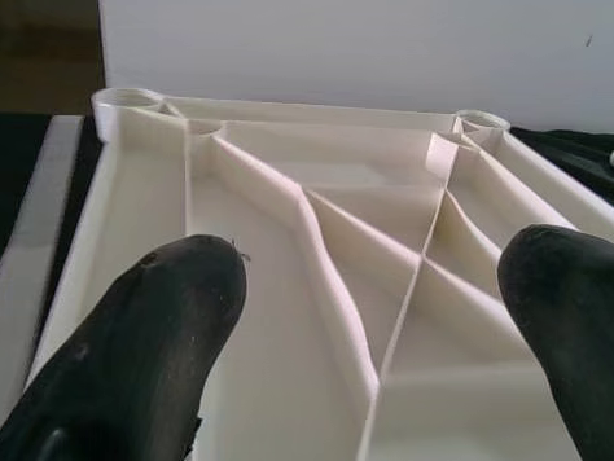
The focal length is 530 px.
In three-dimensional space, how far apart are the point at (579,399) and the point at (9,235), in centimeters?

around 31.4 cm

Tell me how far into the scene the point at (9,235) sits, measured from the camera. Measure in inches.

around 12.1 in

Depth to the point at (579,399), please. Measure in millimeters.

around 75 mm

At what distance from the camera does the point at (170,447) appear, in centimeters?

around 6.9 cm

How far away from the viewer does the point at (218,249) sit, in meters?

around 0.095 m

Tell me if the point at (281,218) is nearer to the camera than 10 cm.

no

